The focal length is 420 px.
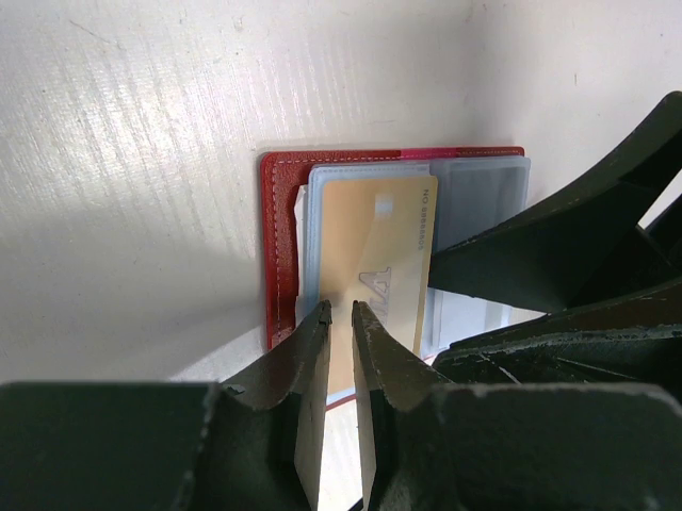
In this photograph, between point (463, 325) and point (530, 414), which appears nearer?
point (530, 414)

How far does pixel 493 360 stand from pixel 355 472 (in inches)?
4.09

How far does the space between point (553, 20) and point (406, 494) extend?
0.846ft

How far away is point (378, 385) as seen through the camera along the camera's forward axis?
0.075m

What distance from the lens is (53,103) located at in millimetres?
92

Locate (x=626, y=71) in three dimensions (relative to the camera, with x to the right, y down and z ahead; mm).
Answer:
(208, -140, 304)

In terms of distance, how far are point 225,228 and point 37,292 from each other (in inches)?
1.93

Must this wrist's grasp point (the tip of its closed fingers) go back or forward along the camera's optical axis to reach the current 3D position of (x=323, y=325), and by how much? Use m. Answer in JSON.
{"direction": "back", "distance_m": 0.026}

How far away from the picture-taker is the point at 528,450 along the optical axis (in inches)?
1.18

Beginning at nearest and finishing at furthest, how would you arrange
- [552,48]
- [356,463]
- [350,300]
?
1. [350,300]
2. [356,463]
3. [552,48]

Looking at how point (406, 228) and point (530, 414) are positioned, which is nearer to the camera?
point (530, 414)

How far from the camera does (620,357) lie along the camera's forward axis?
0.393 feet

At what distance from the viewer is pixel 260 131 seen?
0.126 metres

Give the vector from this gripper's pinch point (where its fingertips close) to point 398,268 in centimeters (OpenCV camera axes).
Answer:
(2.3, -1.5, 1.4)

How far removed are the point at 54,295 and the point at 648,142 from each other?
0.647ft

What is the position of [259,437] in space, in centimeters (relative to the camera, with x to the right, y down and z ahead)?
(-0.9, 1.9, 4.6)

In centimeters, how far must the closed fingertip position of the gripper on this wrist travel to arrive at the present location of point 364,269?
1.8

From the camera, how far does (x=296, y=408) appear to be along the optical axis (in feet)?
0.220

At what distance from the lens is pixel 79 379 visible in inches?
4.22

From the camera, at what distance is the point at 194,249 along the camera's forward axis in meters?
0.120

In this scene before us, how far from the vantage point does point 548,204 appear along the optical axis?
167mm

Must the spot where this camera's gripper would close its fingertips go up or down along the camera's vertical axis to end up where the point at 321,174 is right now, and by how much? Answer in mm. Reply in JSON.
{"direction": "up", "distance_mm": 45}

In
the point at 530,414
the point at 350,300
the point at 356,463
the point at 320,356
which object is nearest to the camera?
the point at 530,414

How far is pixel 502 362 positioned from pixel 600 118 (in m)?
0.246

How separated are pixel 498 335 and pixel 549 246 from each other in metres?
0.058

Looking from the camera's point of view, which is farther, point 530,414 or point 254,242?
point 254,242

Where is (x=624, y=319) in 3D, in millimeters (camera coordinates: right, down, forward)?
(81, 17, 119)
